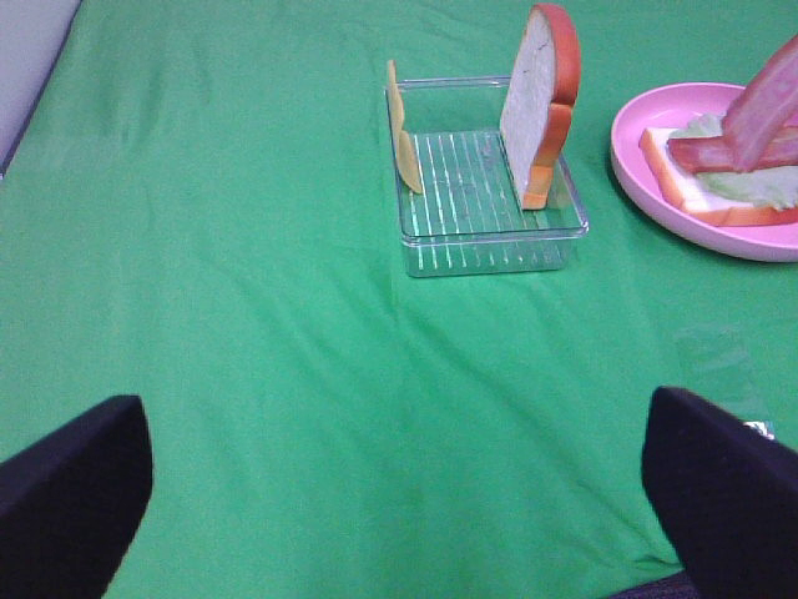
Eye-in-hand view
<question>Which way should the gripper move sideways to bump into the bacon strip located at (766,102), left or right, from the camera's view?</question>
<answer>right</answer>
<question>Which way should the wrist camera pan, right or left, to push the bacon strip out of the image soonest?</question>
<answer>left</answer>
